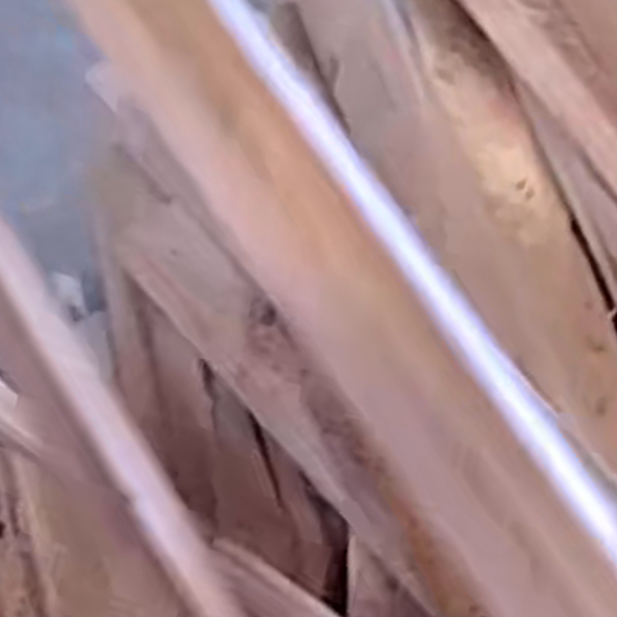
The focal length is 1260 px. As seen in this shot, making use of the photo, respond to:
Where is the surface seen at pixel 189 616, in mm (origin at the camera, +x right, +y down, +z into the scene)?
(-48, 123, 502)

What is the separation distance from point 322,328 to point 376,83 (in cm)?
24.6

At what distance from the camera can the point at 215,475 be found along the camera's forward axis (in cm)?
67.6

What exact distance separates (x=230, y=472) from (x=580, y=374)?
0.742 ft

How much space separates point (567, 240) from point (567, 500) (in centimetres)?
22.4

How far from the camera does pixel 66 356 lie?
0.55 meters

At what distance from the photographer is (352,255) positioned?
379 mm

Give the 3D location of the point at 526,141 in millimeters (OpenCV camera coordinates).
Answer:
(100, -76, 582)

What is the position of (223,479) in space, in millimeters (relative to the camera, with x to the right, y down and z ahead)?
(-45, 92, 678)

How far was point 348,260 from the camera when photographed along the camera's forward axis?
14.97 inches

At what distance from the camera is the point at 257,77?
388mm

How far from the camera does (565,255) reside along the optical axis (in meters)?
0.55

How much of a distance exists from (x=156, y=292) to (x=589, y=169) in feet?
0.78

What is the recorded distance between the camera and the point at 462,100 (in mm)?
597

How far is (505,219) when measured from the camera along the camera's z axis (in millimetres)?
562

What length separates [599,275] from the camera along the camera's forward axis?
1.778 ft
